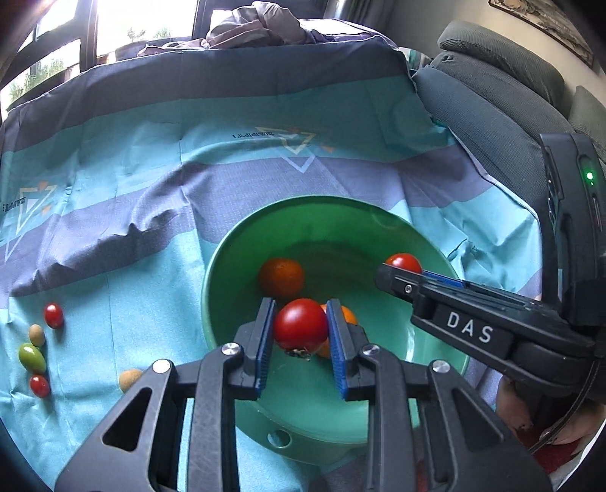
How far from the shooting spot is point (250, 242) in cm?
18.7

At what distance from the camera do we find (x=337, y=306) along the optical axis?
0.109 meters

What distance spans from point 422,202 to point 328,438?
453 mm

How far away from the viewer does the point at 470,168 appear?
18.35 inches

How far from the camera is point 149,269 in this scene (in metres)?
0.204

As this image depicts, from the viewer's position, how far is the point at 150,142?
34.5 centimetres

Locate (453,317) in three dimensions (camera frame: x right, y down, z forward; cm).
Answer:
(5.4, 2.5, 6.9)

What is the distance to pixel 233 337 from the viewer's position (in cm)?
15.0

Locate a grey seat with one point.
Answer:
[492,113]

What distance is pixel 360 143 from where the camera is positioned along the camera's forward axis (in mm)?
514

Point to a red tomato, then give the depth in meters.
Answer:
(299, 324), 0.103 meters

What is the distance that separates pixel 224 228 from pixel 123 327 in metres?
0.163

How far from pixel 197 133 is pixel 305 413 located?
0.491 m

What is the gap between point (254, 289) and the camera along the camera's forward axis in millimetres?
200

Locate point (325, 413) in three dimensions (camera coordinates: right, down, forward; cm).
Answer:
(1.7, 13.0, 14.9)

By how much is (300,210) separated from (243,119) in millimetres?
372

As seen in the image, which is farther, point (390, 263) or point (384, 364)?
point (390, 263)

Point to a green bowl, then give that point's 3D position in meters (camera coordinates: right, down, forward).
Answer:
[227, 272], at (-0.055, 0.018, 0.163)

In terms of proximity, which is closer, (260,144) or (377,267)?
(377,267)

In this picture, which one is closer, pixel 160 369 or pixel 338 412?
pixel 160 369
